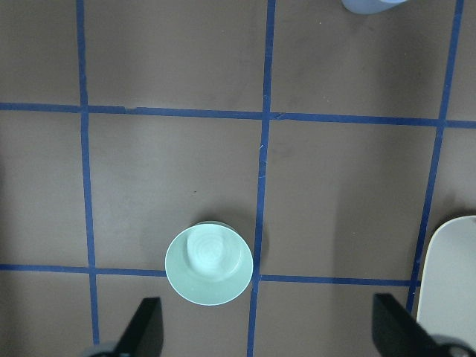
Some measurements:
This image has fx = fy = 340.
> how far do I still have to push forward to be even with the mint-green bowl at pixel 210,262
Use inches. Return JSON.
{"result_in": 13.6}
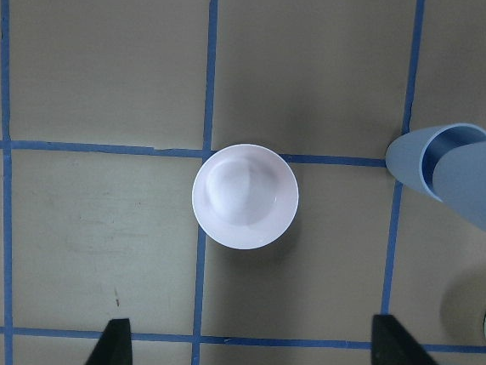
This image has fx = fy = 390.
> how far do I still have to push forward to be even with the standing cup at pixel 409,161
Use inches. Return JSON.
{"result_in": 10.0}
